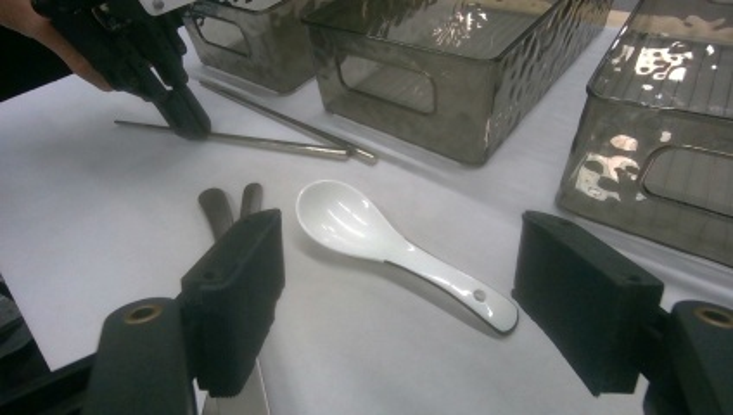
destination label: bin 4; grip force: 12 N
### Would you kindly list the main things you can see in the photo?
Spoon, chopsticks, clear bins, metal utensils, robot grippers

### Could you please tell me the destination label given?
Bin 4

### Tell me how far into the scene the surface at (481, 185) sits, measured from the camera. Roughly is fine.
approximately 10 inches

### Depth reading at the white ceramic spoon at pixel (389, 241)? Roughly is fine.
approximately 9 inches

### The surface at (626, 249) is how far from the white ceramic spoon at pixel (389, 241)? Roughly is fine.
approximately 5 inches

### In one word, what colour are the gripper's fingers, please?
Black

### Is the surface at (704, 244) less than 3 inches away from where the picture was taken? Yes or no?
no

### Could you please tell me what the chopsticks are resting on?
A table

